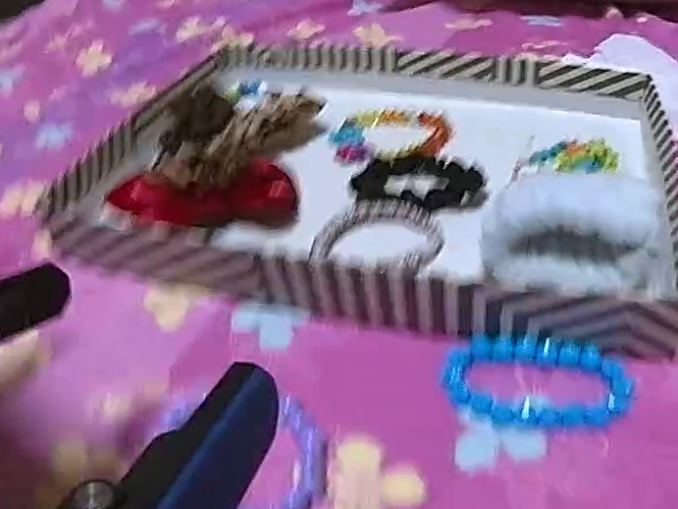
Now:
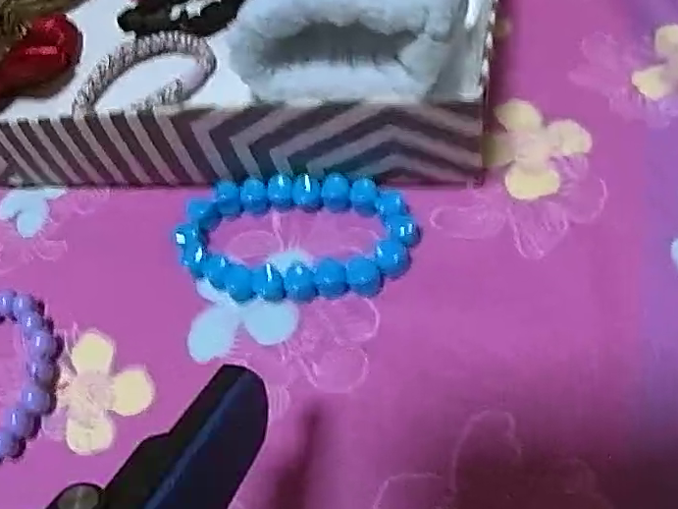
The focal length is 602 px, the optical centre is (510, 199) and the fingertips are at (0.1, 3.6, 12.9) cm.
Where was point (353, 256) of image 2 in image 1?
[587, 403]
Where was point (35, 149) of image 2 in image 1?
[288, 280]
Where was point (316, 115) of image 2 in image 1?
[577, 300]
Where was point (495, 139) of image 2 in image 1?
[676, 329]
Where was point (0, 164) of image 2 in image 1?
[245, 283]
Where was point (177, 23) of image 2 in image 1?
[403, 197]
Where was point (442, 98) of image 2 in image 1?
[664, 298]
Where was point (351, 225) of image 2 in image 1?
[581, 380]
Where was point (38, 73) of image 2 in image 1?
[267, 210]
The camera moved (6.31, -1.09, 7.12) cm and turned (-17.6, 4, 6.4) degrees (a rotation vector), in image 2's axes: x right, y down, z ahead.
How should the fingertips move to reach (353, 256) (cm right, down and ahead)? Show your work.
In image 1: (587, 403)
Lens distortion: small
Corrected for the turn = (587, 403) rotated by (17.6, -4, -6.4) degrees = (552, 203)
Disparity in x = 552 − 353 = 199 px
Pixels from centre = 552 − 510 = 42 px
Depth = (focal length × move right − pixels from centre × move ahead) ÷ disparity = (602 × 6.31 − 42 × 7.12) ÷ 199 = (3798.62 − 299.04) ÷ 199 = 3499.58 ÷ 199 = 17.6 cm
Right of the camera = (x − centre x) × depth ÷ focal length = (353 − 510) × 17.6 ÷ 602 = -4.6 cm
Down from the camera = (y − centre y) × depth ÷ focal length = (256 − 199) × 17.6 ÷ 602 = 1.7 cm
Offset = (right, down, depth) − fingertips = (-4.6, 1.7, 17.6) − (0.1, 3.6, 12.9) = (-4.7, -1.9, 4.7) cm
Is that point where the fingertips would close? no
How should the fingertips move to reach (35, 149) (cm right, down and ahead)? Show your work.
In image 1: (288, 280)
Lens distortion: too large to triangulate
Estimated depth ≈ 16.1 cm
Right of the camera ≈ -16.5 cm
Down from the camera ≈ -1.7 cm
Offset = (right, down, depth) − fingertips = (-16.5, -1.7, 16.1) − (0.1, 3.6, 12.9) = (-16.6, -5.3, 3.2) cm
Is that point where the fingertips would close? no
